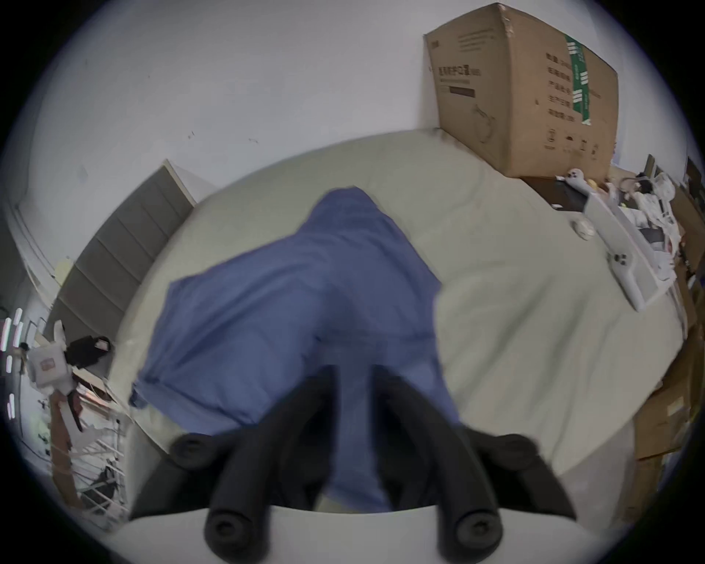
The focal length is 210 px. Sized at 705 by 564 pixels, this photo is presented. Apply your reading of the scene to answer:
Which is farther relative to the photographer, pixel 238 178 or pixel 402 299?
pixel 238 178

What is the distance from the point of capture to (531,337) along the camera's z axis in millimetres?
192

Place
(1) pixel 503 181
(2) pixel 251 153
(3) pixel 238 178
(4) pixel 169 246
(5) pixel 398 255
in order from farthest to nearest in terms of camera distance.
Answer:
(3) pixel 238 178, (2) pixel 251 153, (4) pixel 169 246, (1) pixel 503 181, (5) pixel 398 255

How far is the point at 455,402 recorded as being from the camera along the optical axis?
183 mm

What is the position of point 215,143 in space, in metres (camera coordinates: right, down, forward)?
(-0.732, -0.744, 0.797)

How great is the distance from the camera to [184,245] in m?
0.646

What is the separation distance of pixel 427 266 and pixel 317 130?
0.926m

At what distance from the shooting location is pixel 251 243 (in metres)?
0.469

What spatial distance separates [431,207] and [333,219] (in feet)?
0.650

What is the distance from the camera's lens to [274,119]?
0.755m

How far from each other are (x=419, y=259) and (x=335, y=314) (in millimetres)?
147

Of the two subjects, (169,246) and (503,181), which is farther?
(169,246)

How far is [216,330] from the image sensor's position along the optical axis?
31.4 cm

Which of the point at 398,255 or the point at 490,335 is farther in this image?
the point at 398,255

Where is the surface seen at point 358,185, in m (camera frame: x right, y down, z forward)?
(0.016, -0.253, 0.507)

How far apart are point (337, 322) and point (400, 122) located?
996mm

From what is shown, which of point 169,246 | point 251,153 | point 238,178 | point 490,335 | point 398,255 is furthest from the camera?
point 238,178

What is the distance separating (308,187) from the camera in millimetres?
580

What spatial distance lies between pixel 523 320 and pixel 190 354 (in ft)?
1.756

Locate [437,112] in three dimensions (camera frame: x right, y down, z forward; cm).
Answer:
(40.6, -81.6, 72.6)

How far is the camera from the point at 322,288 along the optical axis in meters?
0.317

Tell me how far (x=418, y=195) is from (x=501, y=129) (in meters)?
0.330

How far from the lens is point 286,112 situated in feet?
2.417
